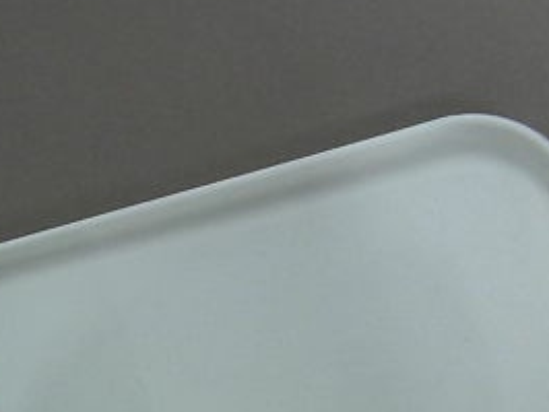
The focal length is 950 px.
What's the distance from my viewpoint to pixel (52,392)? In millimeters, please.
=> Approximately 337 mm
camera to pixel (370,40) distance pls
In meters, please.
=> Approximately 0.330 m
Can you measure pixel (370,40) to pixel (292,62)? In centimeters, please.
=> Approximately 2.7 cm
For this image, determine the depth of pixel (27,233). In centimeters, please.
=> Approximately 34.7 cm
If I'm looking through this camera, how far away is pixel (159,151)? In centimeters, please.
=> Approximately 34.0 cm
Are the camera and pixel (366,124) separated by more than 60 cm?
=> No
